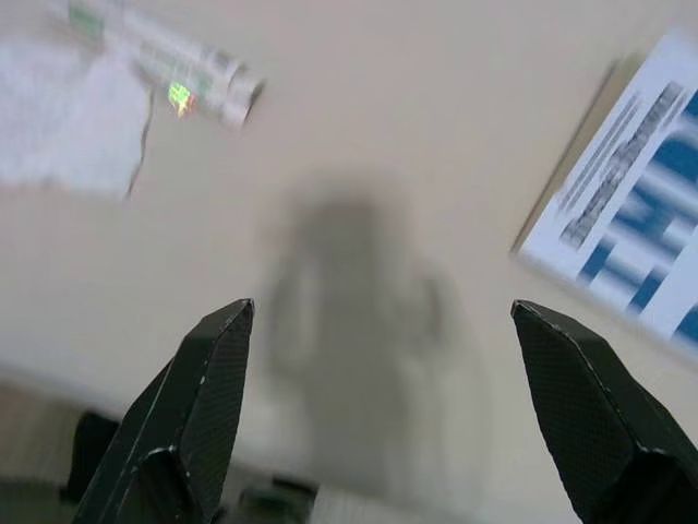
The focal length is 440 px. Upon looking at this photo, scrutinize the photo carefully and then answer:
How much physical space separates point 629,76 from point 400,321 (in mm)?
211

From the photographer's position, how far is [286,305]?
244mm

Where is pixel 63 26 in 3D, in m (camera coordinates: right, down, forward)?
(-0.176, -0.142, 0.272)

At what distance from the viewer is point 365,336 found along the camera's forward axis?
0.24 meters

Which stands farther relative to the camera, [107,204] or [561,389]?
[107,204]

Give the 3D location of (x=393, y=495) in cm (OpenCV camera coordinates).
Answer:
(2.3, 12.4, 23.0)

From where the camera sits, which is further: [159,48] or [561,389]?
[159,48]

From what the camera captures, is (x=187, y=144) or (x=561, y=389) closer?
(x=561, y=389)

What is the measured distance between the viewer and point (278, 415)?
234 millimetres

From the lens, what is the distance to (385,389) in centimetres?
23.8

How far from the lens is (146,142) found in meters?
0.26

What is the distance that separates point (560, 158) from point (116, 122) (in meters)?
0.27

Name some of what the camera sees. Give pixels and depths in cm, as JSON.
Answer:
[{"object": "stick", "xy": [164, 59], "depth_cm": 26.9}]

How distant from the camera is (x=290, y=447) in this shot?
0.23 meters

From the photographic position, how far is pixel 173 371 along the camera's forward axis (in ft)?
0.25

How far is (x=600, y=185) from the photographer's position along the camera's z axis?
0.25 metres

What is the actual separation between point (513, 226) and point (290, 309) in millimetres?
135

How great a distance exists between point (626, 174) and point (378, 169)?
0.14 m
